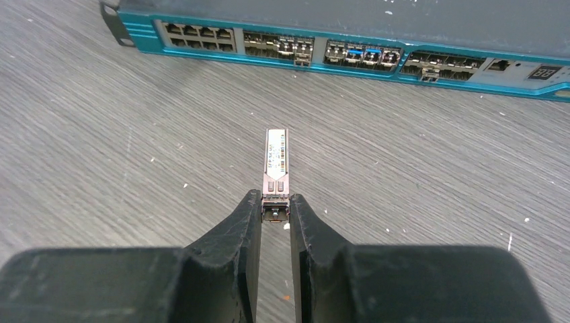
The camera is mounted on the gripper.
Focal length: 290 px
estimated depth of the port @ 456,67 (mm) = 234
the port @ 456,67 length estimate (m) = 0.057
